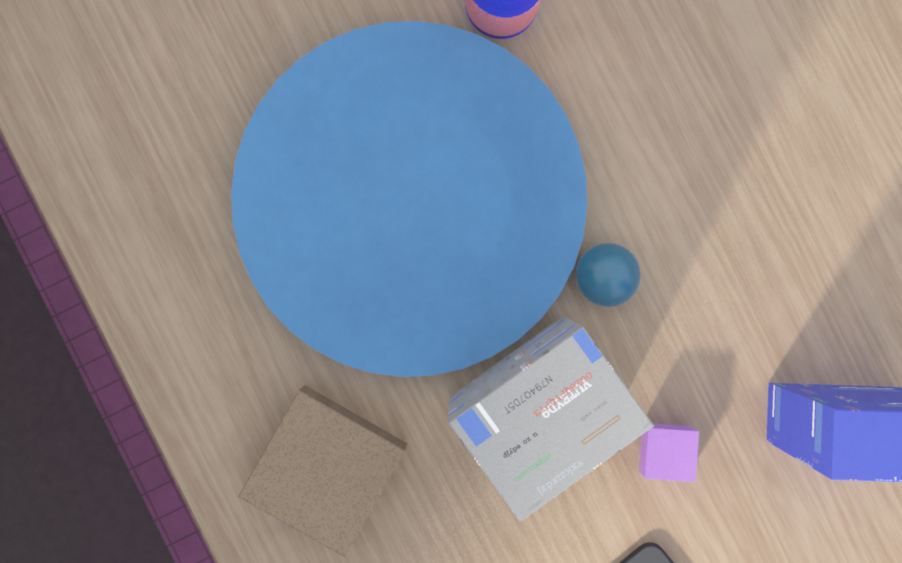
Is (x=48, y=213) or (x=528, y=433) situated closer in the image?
(x=528, y=433)

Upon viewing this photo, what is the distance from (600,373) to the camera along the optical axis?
0.877m

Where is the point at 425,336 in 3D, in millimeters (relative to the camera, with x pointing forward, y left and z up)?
(1025, 17, -36)

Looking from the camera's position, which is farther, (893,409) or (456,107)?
(456,107)

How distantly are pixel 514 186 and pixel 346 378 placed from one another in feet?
0.565

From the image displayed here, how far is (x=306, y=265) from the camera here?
102.9 centimetres

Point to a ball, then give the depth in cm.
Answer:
(608, 274), 99.5 cm

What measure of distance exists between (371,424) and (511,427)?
17.6cm

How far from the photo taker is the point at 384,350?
102.1cm

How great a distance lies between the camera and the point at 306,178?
40.64 inches

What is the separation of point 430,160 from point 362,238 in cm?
7.0

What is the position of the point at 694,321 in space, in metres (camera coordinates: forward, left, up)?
(1.038, -0.165, -0.027)

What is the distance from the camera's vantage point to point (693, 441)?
1006 mm

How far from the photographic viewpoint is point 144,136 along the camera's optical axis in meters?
1.037

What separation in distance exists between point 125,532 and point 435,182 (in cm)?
77.6

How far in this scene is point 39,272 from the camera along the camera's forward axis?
177.3 cm

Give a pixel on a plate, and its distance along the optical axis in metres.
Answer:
(409, 198), 1.033 metres

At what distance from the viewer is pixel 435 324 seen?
1.029 m
